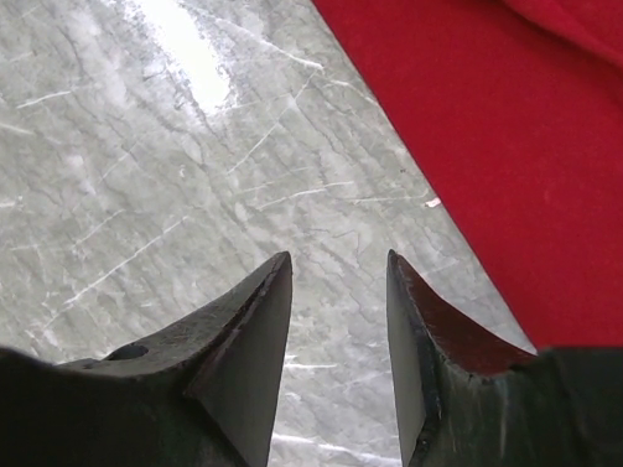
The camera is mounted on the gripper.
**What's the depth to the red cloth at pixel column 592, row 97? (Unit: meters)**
0.202 meters

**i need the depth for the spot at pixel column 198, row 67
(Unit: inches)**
9.3 inches

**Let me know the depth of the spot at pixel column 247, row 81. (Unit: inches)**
9.2 inches

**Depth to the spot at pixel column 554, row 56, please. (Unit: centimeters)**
20.1 centimeters

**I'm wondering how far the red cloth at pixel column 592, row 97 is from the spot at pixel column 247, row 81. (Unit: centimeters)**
15.9 centimeters

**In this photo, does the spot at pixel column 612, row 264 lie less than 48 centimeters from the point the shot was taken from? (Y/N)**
Y

